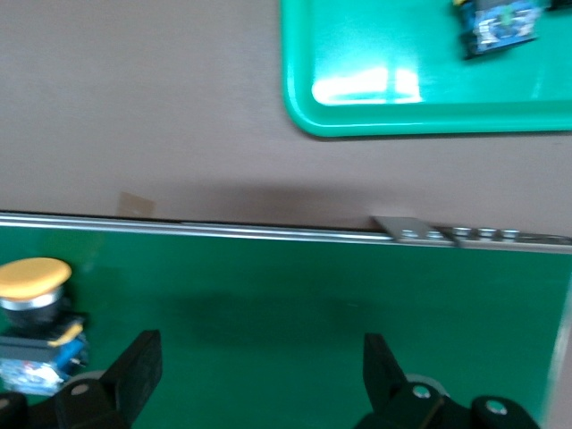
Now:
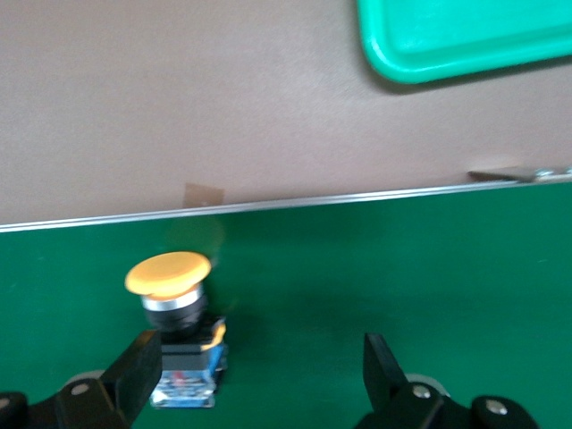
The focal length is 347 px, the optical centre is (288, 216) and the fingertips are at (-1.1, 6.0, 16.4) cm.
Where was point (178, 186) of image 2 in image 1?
[113, 193]
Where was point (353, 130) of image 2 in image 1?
[273, 165]
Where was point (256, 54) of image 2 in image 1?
[196, 86]
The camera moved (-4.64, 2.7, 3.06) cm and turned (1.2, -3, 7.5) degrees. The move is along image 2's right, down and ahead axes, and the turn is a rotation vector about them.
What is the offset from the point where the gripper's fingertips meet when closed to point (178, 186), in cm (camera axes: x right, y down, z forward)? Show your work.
Match in image 1: (113, 193)
Lens distortion: small
Corrected for the turn = (113, 193) rotated by (-1.2, 3, -7.5) degrees = (134, 222)
Disparity in x = 134 - 178 = -44 px
Pixels from centre = 134 - 288 = -154 px
Depth = (focal length × move right - pixels from centre × move ahead) / disparity = (347 × (-4.64) - (-154) × 3.06) / (-44) = (-1610.08 - (-471.24)) / (-44) = -1138.84 / (-44) = 25.9 cm
Right of the camera = (x - centre x) × depth / focal length = (178 - 288) × 25.9 / 347 = -8.2 cm
Down from the camera = (y - centre y) × depth / focal length = (186 - 216) × 25.9 / 347 = -2.2 cm
Offset = (right, down, depth) - fingertips = (-8.2, -2.2, 25.9) - (-1.1, 6.0, 16.4) = (-7.1, -8.2, 9.5) cm
Is that point where the fingertips would close? no
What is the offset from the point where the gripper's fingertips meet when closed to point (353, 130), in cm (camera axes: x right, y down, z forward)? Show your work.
Match in image 1: (273, 165)
Lens distortion: small
Corrected for the turn = (273, 165) rotated by (-1.2, 3, -7.5) degrees = (285, 174)
Disparity in x = 285 - 353 = -68 px
Pixels from centre = 285 - 288 = -3 px
Depth = (focal length × move right - pixels from centre × move ahead) / disparity = (347 × (-4.64) - (-3) × 3.06) / (-68) = (-1610.08 - (-9.18)) / (-68) = -1600.9 / (-68) = 23.5 cm
Right of the camera = (x - centre x) × depth / focal length = (353 - 288) × 23.5 / 347 = 4.4 cm
Down from the camera = (y - centre y) × depth / focal length = (130 - 216) × 23.5 / 347 = -5.8 cm
Offset = (right, down, depth) - fingertips = (4.4, -5.8, 23.5) - (-1.1, 6.0, 16.4) = (5.5, -11.8, 7.1) cm
Is that point where the fingertips would close? no
